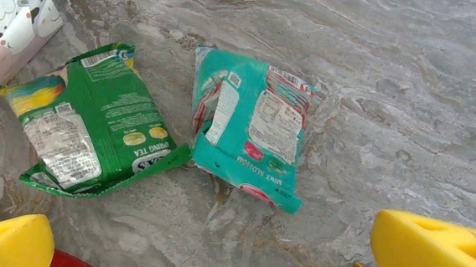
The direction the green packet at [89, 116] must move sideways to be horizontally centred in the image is right.
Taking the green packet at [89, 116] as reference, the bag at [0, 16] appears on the left side in the photo.
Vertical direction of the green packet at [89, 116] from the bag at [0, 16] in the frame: down
